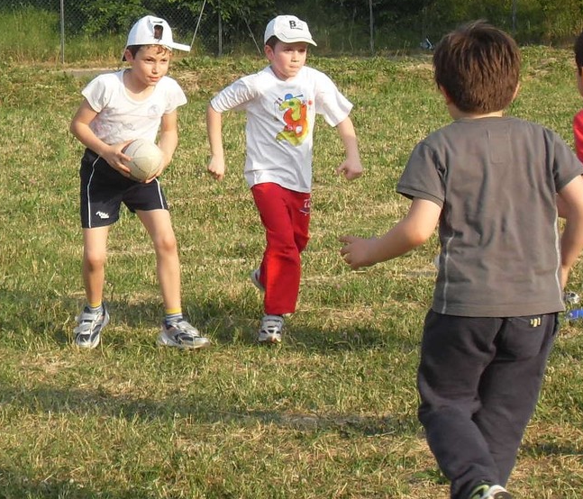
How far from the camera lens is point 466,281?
3.54m

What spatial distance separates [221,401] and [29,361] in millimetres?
1215

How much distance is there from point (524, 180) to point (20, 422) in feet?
8.30

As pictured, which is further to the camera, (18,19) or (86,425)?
(18,19)

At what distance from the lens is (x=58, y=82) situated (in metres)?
17.7

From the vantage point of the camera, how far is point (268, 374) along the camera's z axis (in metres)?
5.74

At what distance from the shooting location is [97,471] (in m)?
4.56

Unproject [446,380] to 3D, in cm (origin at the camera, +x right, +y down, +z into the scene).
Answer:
(45, 38, 364)

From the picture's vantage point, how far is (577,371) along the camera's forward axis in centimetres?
547

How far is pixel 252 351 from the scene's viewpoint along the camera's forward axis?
614cm

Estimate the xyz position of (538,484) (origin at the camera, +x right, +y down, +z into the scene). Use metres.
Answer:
(0.85, 0.81, 4.32)

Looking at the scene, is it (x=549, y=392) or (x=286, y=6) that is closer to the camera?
(x=549, y=392)

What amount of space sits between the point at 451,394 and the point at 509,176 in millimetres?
658

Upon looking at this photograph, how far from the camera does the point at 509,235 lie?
3549 millimetres

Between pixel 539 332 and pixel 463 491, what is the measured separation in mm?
525

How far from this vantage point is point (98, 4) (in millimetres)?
23906

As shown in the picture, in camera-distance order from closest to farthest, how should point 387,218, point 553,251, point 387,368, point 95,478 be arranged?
point 553,251 → point 95,478 → point 387,368 → point 387,218

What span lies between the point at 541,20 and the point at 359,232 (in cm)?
1929

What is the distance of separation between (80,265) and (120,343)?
182cm

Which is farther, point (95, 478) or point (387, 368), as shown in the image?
point (387, 368)

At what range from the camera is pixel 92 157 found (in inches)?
252

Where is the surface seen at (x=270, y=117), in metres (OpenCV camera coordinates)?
(-0.11, -0.68, 6.46)

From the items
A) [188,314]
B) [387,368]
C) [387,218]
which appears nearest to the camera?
[387,368]
